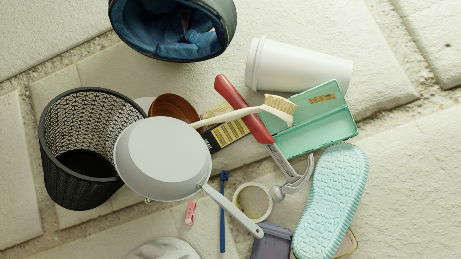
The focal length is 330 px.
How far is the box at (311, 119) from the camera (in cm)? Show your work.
Opposite edges: (269, 132), (345, 100)
True size parallel to the image plane ≈ 18.4 cm
Apparent size = sqrt((345 - 269)^2 + (132 - 100)^2) = 82 px
Distance = focal length * true size / apparent size = 330 * 18.4 / 82 = 74.0 cm
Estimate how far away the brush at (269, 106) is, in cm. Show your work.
Opposite edges: (189, 124), (292, 121)
True size parallel to the image plane ≈ 22.5 cm
Apparent size = sqrt((292 - 189)^2 + (124 - 121)^2) = 103 px
Distance = focal length * true size / apparent size = 330 * 22.5 / 103 = 72.1 cm
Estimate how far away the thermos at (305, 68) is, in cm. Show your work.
Opposite edges: (246, 60), (349, 85)
True size parallel to the image plane ≈ 23.9 cm
Apparent size = sqrt((349 - 246)^2 + (85 - 60)^2) = 106 px
Distance = focal length * true size / apparent size = 330 * 23.9 / 106 = 74.4 cm
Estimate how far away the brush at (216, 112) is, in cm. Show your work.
Opposite edges: (203, 127), (234, 109)
True size parallel to the image plane ≈ 8.7 cm
Apparent size = sqrt((234 - 203)^2 + (127 - 109)^2) = 36 px
Distance = focal length * true size / apparent size = 330 * 8.7 / 36 = 79.7 cm
